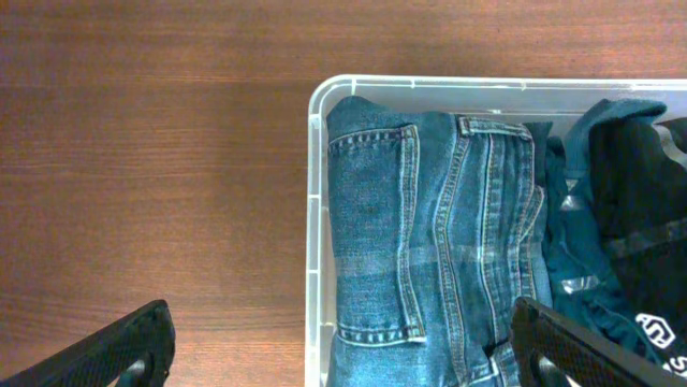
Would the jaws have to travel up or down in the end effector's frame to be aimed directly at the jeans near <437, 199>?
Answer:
down
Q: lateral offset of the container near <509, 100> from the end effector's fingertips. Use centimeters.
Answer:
right by 12.8 cm
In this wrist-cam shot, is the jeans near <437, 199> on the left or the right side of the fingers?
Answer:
right
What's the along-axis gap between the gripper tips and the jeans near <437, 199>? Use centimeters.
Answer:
16.6 cm
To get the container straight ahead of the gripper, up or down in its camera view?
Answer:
up
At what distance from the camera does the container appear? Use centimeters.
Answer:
27.1 cm
